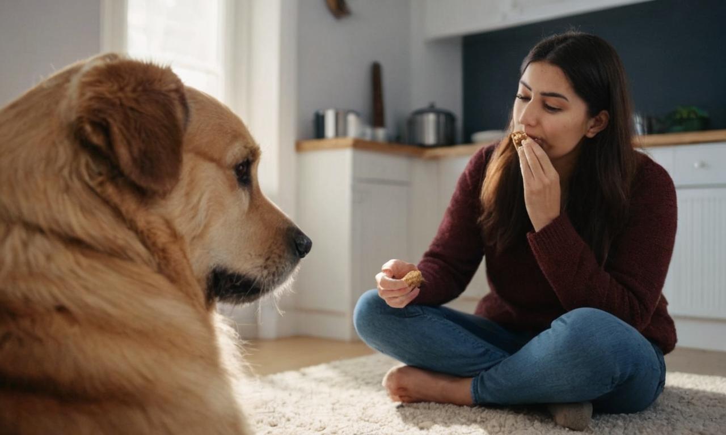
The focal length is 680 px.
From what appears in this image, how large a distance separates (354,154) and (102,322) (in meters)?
2.62

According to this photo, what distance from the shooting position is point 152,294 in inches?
35.3

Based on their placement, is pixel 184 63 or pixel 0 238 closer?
pixel 0 238

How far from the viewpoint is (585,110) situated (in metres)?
1.65

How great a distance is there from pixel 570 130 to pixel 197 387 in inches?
44.3

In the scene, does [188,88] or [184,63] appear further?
[184,63]

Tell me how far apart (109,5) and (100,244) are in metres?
2.29

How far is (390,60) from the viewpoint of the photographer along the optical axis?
4230mm

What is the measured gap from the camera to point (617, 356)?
56.5 inches

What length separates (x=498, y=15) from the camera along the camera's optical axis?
409 cm

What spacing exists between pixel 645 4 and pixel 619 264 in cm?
285

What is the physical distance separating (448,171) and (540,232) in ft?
7.76

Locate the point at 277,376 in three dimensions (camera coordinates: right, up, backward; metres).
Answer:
(-0.29, -0.53, -2.26)

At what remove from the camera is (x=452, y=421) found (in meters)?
1.58

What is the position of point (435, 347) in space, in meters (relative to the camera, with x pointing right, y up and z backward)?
(0.18, -0.32, -1.67)

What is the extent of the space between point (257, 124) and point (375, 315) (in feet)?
6.56

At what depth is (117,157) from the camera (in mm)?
856

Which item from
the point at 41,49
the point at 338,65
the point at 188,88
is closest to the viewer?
the point at 188,88

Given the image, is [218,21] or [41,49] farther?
[218,21]

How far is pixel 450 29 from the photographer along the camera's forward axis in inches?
169

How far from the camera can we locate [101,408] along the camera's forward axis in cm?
77

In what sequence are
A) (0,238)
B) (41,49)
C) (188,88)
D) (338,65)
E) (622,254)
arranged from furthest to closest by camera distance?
(338,65)
(41,49)
(622,254)
(188,88)
(0,238)

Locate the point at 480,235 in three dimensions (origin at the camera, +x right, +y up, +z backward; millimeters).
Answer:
(316, -50, -1828)
